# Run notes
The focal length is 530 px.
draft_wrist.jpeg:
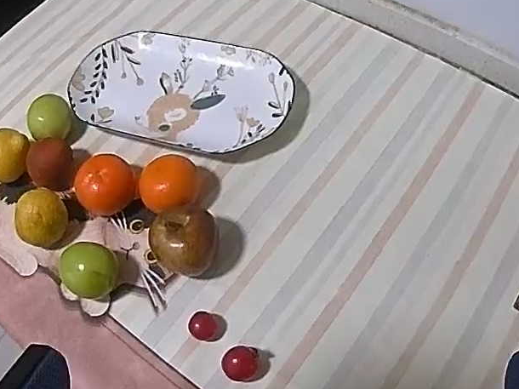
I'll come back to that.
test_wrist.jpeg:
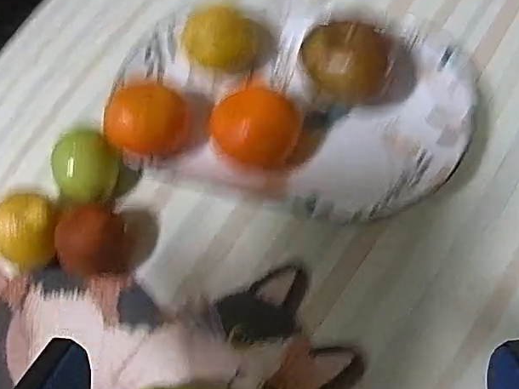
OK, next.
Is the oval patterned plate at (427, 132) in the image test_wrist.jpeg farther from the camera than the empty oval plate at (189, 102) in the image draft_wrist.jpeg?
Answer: no
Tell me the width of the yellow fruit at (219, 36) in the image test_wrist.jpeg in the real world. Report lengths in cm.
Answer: 5.6 cm
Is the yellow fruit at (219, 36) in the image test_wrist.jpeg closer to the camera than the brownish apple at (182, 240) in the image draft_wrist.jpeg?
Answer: yes
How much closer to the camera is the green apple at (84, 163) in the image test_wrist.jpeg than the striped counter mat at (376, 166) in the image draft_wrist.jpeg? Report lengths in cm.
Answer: 18.6 cm
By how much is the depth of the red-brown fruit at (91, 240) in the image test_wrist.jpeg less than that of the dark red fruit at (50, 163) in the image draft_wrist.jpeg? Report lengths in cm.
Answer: 17.9 cm
